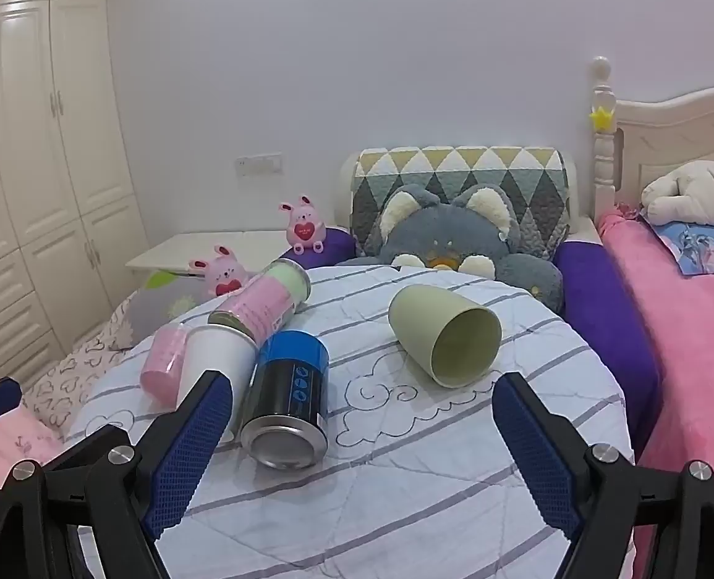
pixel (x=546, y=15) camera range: 843 millimetres.
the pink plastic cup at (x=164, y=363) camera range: 335 millimetres.
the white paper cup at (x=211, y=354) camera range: 308 millimetres.
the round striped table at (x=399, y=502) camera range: 234 millimetres.
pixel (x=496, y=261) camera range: 926 millimetres.
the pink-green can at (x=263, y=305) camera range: 419 millimetres.
